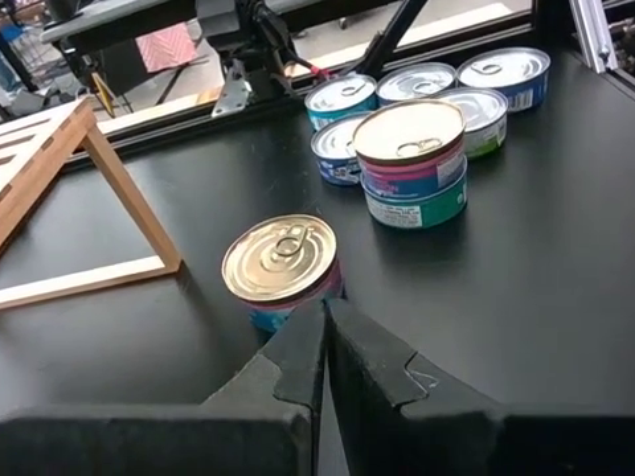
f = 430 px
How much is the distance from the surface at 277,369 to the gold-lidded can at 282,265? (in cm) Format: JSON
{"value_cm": 23.7}
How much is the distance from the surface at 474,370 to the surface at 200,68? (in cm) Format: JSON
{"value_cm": 374.5}
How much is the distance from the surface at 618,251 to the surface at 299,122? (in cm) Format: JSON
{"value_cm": 37.4}
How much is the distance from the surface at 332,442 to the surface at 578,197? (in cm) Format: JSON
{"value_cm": 25.8}
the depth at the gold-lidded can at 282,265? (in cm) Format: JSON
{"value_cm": 30.4}
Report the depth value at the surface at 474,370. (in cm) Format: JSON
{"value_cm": 25.8}
